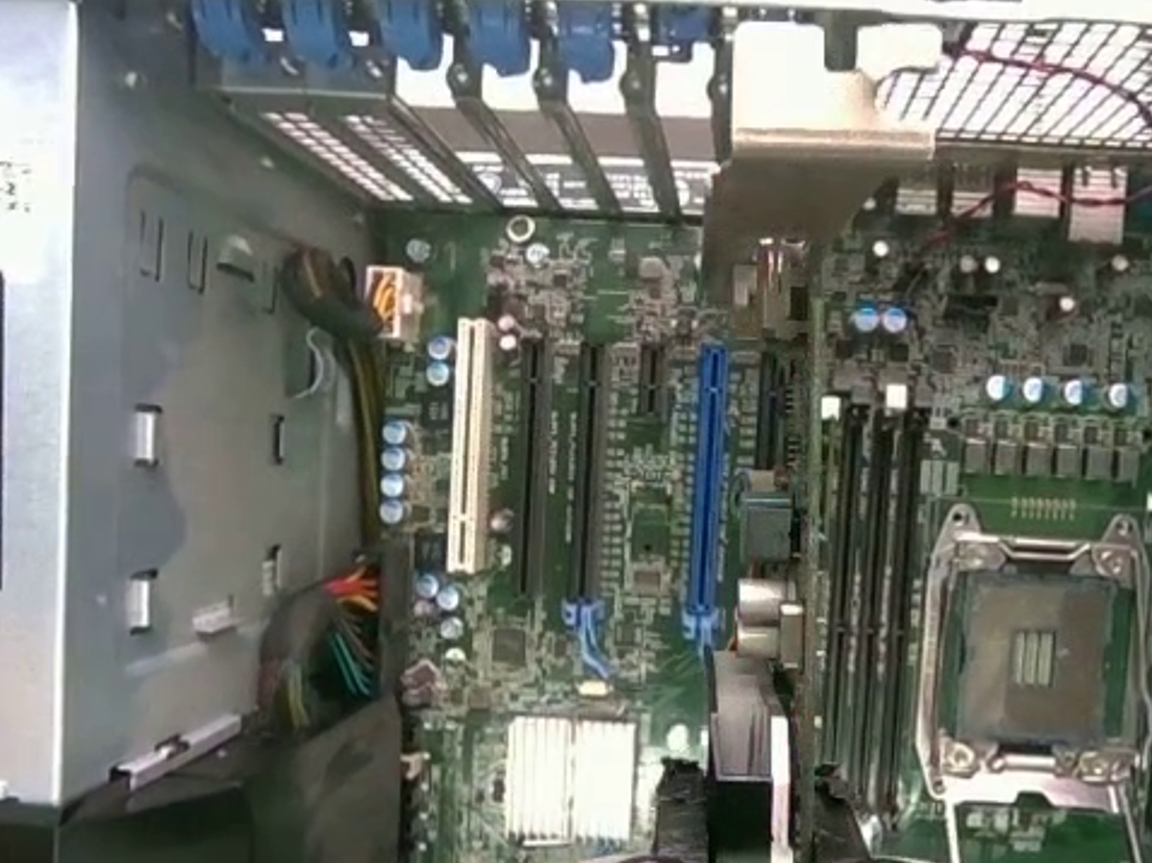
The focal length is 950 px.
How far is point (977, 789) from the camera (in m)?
0.320
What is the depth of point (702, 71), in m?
0.218
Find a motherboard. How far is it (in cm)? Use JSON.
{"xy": [994, 447], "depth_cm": 32.2}
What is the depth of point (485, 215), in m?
0.330
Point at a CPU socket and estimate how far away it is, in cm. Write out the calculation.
Position in the image: (1032, 685)
Edges: (1028, 791), (1043, 539)
Size in pixels = √((1043 − 1028)² + (791 − 539)²) = 252 px
Physical size ≈ 8.6 cm
Depth = focal length × physical size ÷ size in pixels = 950 × 8.6 ÷ 252 = 32.4 cm
